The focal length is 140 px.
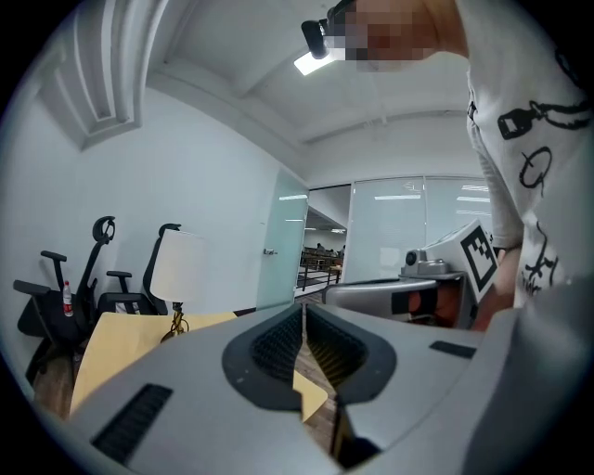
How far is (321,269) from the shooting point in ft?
12.88

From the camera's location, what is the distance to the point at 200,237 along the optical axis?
0.34 meters

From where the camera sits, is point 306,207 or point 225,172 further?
point 306,207

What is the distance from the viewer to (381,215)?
1.82 metres

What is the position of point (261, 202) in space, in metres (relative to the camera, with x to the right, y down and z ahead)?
(-0.541, -0.469, 1.926)

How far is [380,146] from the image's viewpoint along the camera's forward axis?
1945mm

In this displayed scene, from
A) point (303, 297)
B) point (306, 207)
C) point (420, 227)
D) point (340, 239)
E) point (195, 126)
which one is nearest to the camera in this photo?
point (195, 126)

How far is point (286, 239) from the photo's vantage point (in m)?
2.32

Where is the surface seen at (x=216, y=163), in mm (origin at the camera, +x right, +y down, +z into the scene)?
(-968, -844, 1401)

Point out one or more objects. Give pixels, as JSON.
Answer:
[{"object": "table", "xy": [121, 348]}]

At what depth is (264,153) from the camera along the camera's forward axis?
1908mm

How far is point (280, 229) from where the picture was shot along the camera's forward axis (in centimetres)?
223.0

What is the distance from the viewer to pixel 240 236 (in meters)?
1.72

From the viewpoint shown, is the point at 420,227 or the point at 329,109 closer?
the point at 420,227

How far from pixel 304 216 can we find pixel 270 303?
5.453ft

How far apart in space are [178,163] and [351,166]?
2.47 m

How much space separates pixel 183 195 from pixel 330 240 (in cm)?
375.1

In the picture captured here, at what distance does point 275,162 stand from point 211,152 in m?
1.00
